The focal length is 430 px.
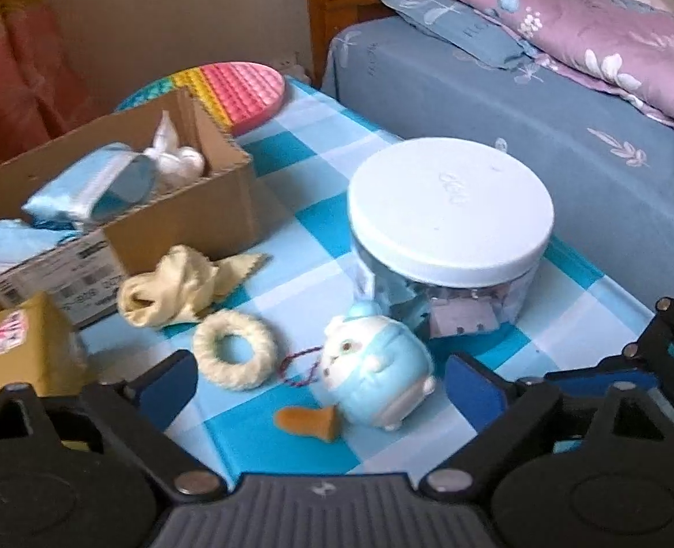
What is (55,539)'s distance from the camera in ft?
0.130

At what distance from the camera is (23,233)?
0.749 feet

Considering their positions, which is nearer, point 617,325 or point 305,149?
point 617,325

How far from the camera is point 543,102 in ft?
2.096

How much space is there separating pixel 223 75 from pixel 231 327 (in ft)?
1.192

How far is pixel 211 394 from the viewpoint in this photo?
202mm

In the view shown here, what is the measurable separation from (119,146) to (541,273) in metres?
0.279

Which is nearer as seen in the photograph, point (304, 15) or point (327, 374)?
point (327, 374)

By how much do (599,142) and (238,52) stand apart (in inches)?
36.47

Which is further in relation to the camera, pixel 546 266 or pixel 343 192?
pixel 343 192

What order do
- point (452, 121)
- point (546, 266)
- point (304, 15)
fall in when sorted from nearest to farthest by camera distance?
point (546, 266)
point (452, 121)
point (304, 15)

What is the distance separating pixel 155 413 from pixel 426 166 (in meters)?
0.162

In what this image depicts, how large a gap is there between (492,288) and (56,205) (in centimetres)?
21.9

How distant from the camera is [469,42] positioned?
0.783 meters

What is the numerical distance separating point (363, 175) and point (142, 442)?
161 mm

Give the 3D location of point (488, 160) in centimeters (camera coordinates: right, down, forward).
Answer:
(7.8, -5.7, 20.5)

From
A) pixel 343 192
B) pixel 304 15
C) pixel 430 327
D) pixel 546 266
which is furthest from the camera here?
pixel 304 15

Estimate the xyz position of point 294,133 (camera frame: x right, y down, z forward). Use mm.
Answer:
(-38, -127, 373)

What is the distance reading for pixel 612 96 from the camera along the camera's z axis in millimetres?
652

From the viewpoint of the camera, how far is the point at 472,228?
0.567ft

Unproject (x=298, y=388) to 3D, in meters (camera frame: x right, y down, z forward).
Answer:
(-0.018, 0.056, 0.204)

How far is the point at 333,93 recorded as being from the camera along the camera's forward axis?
3.391 ft

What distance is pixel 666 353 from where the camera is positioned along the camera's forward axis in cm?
13.2
